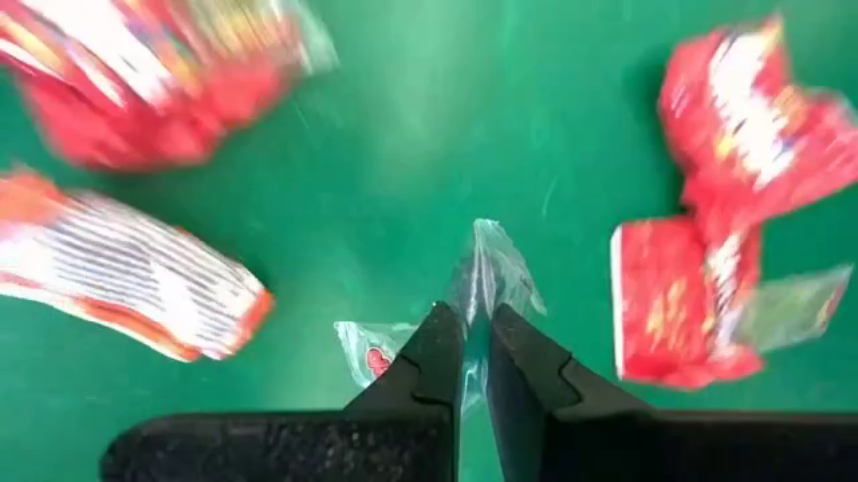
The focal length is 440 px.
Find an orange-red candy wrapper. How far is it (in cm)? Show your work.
Position in the image: (760, 134)
Endpoints: (674, 155), (816, 92)
Size in pixels = √((816 − 674)² + (155 − 92)²) = 155 px
Physical size ≈ 5.6 cm
Depth = focal length × physical size / size in pixels = 440 × 5.6 / 155 = 15.9 cm
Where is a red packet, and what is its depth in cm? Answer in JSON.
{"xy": [672, 354], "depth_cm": 19.0}
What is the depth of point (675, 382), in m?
0.194
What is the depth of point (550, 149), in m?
0.159
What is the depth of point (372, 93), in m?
0.140
